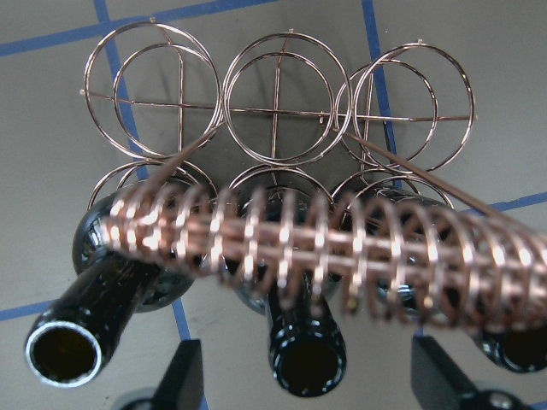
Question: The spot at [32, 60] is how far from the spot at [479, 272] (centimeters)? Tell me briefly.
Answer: The spot at [32, 60] lies at a distance from the spot at [479, 272] of about 39.1 centimeters.

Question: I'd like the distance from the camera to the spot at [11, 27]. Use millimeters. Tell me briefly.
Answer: Seen from the camera, the spot at [11, 27] lies at a depth of 348 millimeters.

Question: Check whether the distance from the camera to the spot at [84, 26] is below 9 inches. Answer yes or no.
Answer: no

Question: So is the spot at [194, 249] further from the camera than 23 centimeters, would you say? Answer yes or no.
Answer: no

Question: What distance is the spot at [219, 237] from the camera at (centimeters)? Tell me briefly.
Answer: The spot at [219, 237] sits 14.2 centimeters from the camera.

